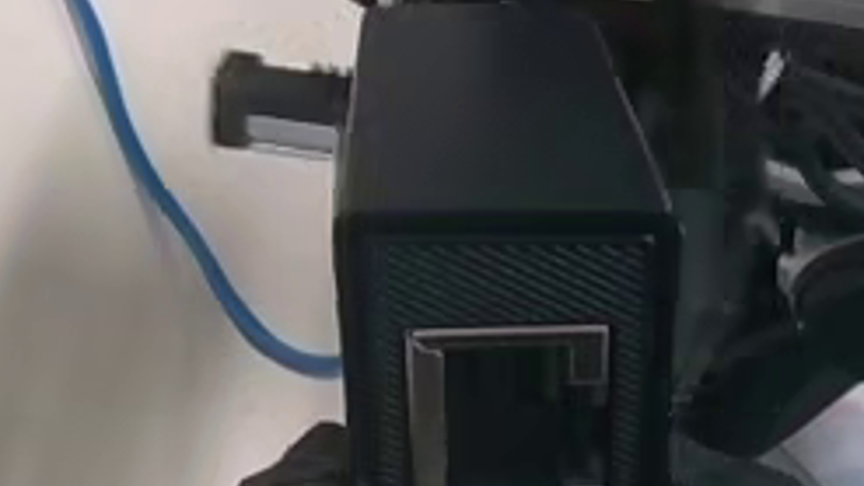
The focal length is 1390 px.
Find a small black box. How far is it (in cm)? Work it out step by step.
Location: (498, 407)
Edge pixels: (355, 466), (662, 466)
Apparent size = 662 - 355 = 307 px
Actual size ≈ 1.9 cm
Depth = focal length × actual size / apparent size = 1390 × 1.9 / 307 = 8.6 cm
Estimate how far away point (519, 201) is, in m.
0.083
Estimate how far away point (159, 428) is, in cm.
32.8
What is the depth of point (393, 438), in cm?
8.5
